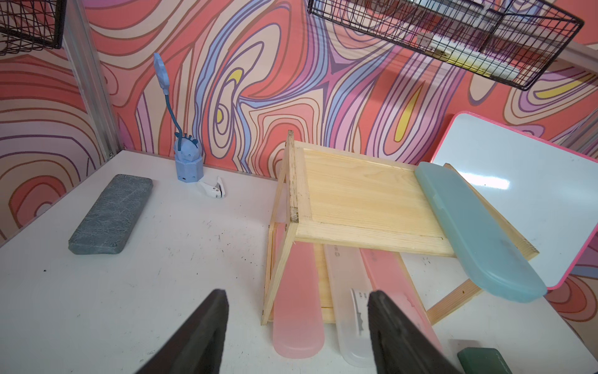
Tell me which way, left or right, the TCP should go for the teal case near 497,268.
right
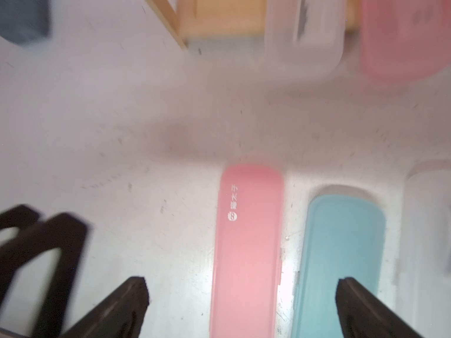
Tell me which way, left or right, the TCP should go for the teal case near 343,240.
right
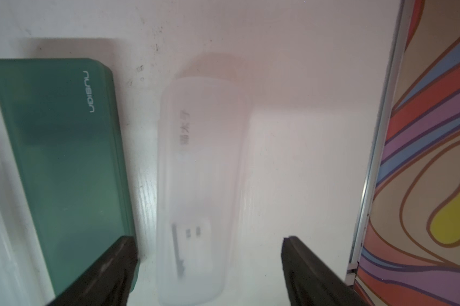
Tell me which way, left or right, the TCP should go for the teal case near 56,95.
left
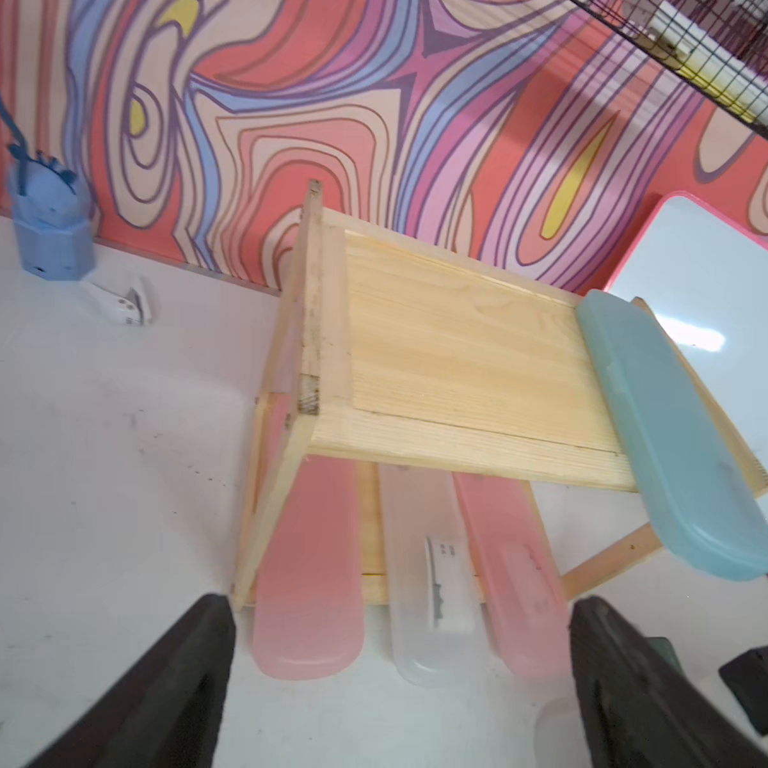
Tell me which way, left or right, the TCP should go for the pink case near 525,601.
right
